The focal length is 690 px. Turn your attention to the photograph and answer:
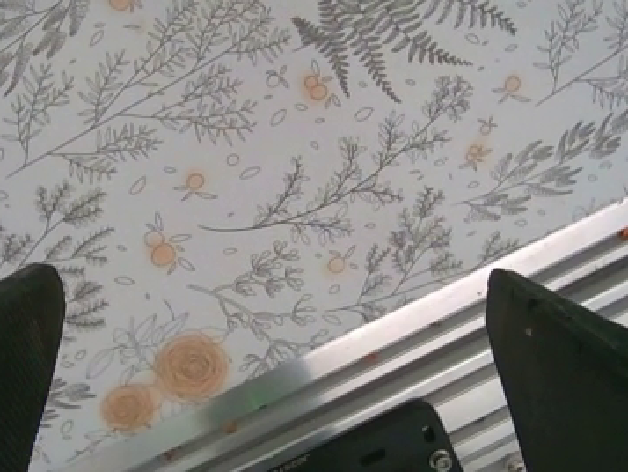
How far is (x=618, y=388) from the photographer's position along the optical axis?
0.102 meters

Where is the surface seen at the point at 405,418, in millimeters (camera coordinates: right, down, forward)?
(51, 103, 402)

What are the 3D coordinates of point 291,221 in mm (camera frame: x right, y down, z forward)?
(-13, -8, 370)

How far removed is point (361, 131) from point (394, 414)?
16.4cm

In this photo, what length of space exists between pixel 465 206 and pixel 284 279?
108mm

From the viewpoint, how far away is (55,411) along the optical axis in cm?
37.0

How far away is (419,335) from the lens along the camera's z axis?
0.402 m

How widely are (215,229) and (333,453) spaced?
14.8cm

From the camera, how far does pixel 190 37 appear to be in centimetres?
33.7

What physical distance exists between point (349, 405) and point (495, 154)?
0.540 ft

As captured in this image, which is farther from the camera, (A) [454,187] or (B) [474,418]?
(B) [474,418]

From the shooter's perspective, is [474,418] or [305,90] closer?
[305,90]

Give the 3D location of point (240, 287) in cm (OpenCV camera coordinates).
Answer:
(-4.0, 2.8, 37.4)

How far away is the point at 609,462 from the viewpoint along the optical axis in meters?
0.105

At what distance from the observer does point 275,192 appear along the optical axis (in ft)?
1.196

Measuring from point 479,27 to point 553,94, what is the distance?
57mm

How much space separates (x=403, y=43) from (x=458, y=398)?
0.683 feet

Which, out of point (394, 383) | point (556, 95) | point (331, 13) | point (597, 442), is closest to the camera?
point (597, 442)

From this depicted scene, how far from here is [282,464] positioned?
403 millimetres

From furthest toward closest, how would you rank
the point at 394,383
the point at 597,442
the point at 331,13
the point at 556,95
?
1. the point at 394,383
2. the point at 556,95
3. the point at 331,13
4. the point at 597,442

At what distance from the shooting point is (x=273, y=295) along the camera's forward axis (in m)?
0.378

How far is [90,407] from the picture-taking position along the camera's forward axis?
0.374 metres

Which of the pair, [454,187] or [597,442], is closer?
[597,442]
